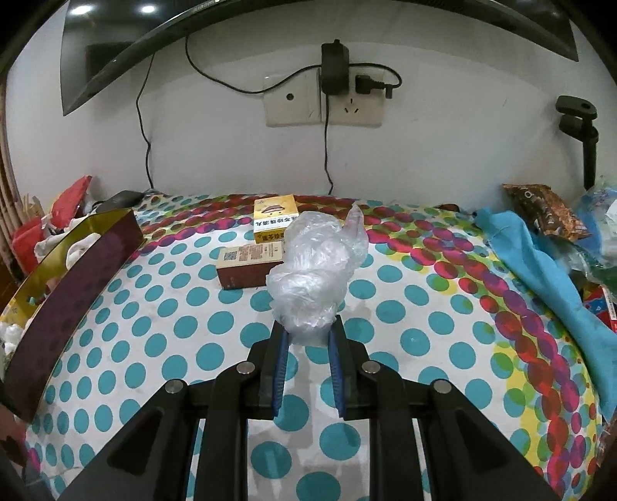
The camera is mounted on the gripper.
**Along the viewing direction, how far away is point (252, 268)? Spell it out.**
eight inches

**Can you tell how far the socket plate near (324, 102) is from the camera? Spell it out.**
eleven inches

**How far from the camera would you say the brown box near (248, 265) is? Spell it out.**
eight inches

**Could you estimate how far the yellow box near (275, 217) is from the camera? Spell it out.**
ten inches

